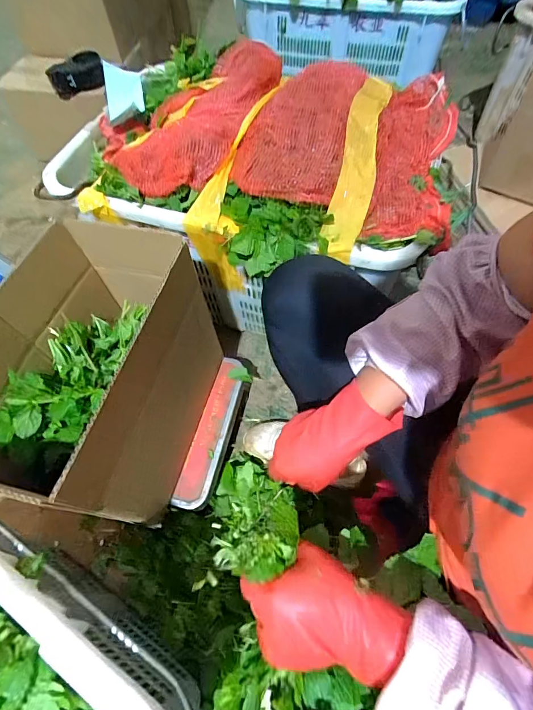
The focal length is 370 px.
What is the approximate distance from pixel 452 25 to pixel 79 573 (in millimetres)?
1624

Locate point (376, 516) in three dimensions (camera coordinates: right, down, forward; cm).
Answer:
(15.5, 22.9, 51.9)

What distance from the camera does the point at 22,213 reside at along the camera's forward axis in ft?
3.41

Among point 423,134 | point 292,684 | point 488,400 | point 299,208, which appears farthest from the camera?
point 423,134

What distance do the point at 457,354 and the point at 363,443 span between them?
0.12m

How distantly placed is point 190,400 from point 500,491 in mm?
524

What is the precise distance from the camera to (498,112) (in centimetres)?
112.0

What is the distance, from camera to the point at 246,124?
60.2 cm

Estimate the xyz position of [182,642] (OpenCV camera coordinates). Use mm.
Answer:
(-126, 433, 553)

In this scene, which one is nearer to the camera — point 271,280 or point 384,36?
point 271,280

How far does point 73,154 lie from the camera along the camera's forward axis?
24.10 inches

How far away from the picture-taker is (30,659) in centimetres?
34.3

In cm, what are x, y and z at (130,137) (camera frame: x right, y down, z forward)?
(-25.2, -40.5, 68.3)

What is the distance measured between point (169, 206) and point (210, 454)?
0.42 m

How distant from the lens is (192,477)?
2.056 ft

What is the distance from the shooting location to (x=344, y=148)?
1.797 ft

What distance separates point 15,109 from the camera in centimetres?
101.9

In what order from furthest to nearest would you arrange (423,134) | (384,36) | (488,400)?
(384,36) > (423,134) > (488,400)

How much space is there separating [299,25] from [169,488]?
1.18 m

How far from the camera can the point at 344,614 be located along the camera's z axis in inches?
11.34

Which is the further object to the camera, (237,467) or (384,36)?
(384,36)

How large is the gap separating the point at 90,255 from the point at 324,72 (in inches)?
20.73

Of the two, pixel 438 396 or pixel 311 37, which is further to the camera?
pixel 311 37
